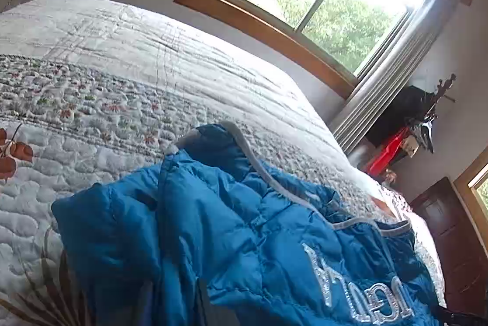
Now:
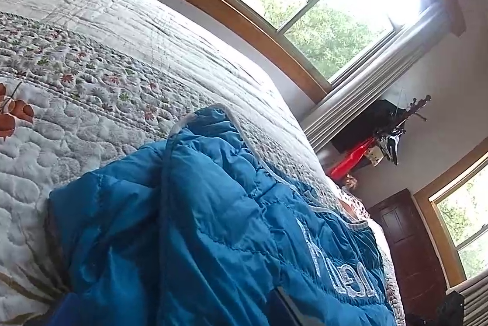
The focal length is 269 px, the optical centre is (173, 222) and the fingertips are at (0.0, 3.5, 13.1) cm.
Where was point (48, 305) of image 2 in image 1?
out of view
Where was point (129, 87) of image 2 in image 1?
[128, 113]
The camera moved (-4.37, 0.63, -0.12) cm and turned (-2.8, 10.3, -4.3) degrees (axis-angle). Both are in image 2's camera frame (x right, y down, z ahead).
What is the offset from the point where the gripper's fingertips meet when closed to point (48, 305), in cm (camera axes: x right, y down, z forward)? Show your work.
In image 1: out of view, so can't triangulate
Depth ≈ 13.5 cm
Right of the camera ≈ -7.0 cm
Down from the camera ≈ 4.7 cm
Offset = (right, down, depth) − fingertips = (-7.0, 4.7, 13.5) − (0.0, 3.5, 13.1) = (-7.0, 1.2, 0.4) cm
Would the fingertips close on that exact spot? no
